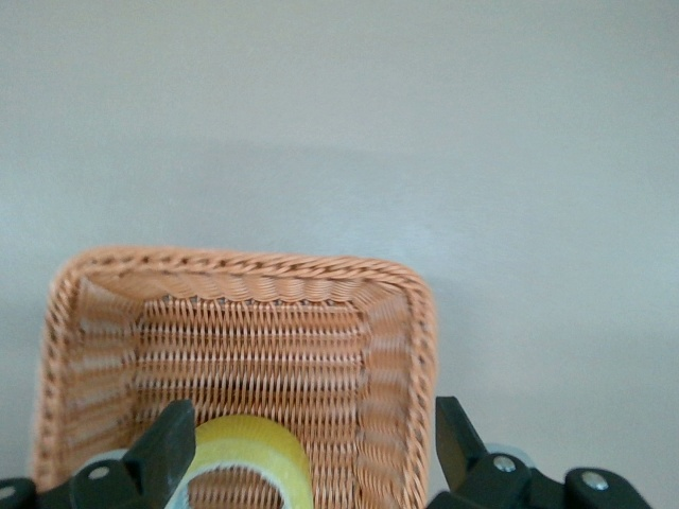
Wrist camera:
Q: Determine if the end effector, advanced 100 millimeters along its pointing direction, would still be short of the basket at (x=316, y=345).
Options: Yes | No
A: Yes
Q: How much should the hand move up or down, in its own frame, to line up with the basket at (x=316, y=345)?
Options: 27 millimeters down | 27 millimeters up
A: 27 millimeters down
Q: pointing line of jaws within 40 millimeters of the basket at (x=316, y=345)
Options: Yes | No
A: Yes
